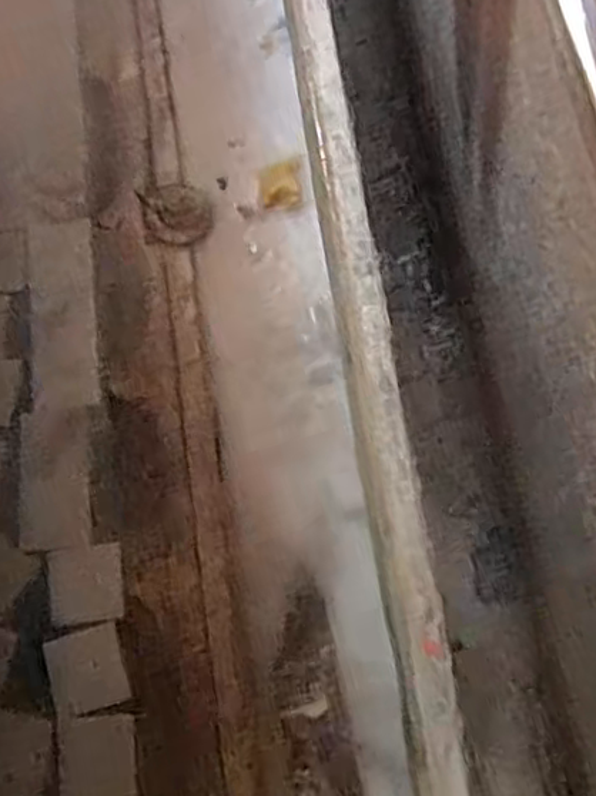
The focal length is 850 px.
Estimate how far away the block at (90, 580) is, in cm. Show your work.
Edge pixels: (87, 546), (86, 623)
Real size ≈ 5.0 cm
Apparent size = √((87 - 86)² + (623 - 546)²) = 77 px
Distance from the camera = focal length × real size / apparent size = 850 × 5.0 / 77 = 55.2 cm
